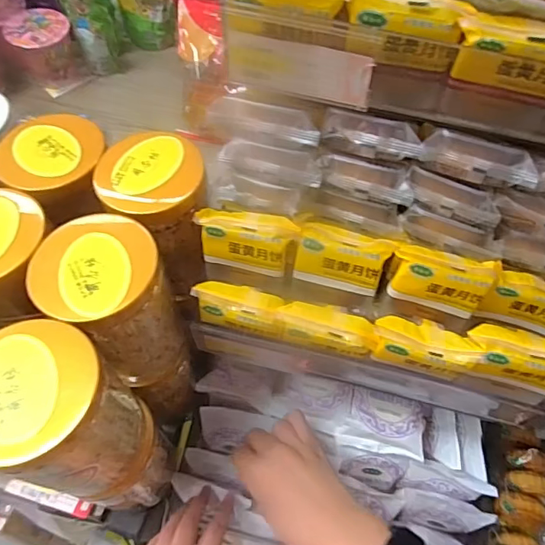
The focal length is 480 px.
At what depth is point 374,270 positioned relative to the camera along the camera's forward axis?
0.35 meters

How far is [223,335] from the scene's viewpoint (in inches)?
16.36

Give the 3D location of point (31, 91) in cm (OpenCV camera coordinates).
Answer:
(-39.8, -30.1, 79.1)

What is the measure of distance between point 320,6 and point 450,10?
7.5cm

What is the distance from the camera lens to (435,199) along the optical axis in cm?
34.3

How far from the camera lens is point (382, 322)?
1.130 ft

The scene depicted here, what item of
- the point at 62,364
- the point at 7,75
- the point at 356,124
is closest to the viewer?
the point at 62,364

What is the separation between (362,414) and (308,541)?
13.3 centimetres

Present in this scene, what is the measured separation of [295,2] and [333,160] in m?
0.12

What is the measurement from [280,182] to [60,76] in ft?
2.00

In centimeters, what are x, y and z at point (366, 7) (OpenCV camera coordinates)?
(5.5, -15.4, 26.0)

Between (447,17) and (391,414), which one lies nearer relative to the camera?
(447,17)

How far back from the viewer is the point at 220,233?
14.03 inches

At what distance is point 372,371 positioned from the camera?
48.8cm

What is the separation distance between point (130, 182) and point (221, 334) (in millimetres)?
146

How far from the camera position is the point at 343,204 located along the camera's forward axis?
37.6cm

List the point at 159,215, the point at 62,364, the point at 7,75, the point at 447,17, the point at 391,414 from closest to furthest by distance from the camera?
the point at 447,17, the point at 62,364, the point at 159,215, the point at 391,414, the point at 7,75

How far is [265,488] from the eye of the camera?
412 millimetres

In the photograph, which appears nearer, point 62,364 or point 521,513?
point 62,364

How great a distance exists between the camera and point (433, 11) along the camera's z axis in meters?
0.26

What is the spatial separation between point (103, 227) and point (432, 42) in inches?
9.76

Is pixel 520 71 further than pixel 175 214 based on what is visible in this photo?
No

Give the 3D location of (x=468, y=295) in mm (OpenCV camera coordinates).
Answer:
(144, 17, 344)
